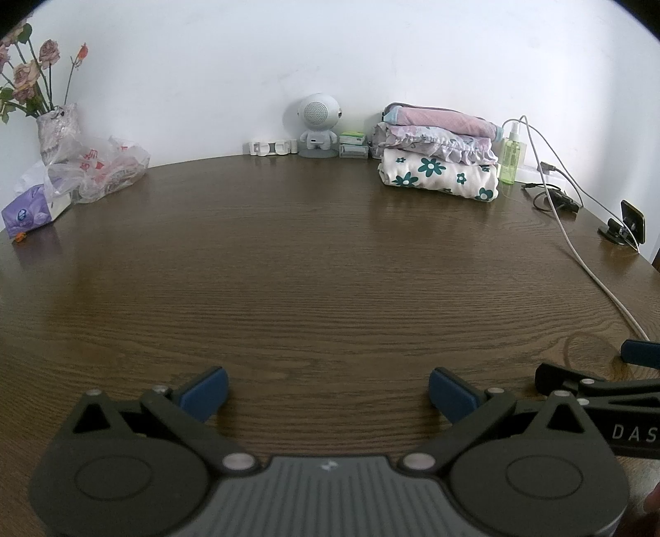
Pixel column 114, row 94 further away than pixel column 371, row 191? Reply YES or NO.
YES.

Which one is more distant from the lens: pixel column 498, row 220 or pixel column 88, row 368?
Pixel column 498, row 220.

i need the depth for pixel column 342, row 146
0.567 m.

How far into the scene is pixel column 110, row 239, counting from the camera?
0.308 m.

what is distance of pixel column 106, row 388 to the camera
0.155 m.

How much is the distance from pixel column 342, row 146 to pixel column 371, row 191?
0.220 m.

